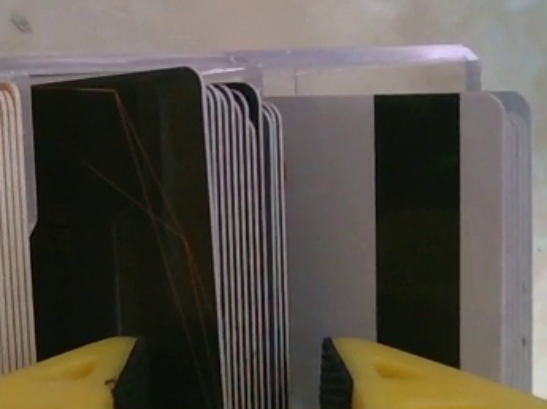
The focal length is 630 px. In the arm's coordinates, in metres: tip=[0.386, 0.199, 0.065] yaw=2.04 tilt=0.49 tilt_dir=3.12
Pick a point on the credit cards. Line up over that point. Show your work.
Credit cards: pixel (113, 206)
Spot straight below the gripper: (237, 369)
Gap right in the image ≈ -0.017 m
Gap up in the image ≈ 0.026 m
Image right, in the arm's axes = (cos(yaw), sin(yaw)) = (cos(2.04), sin(2.04)) = (-0.452, 0.892)
Image up, in the arm's axes = (-sin(yaw), cos(yaw)) = (-0.892, -0.452)
Move = gap right × image right + gap up × image up = -0.017 × (-0.452, 0.892) + 0.026 × (-0.892, -0.452) = (-0.016, -0.027) m
New position = tip + move = (0.386, 0.199) + (-0.016, -0.027) = (0.370, 0.172) m
Distance to move = √((-0.016)² + (-0.027)²) = 0.031 m
Lined up before moving (within 0.02 m)? 0.031 ≥ 0.02, so no
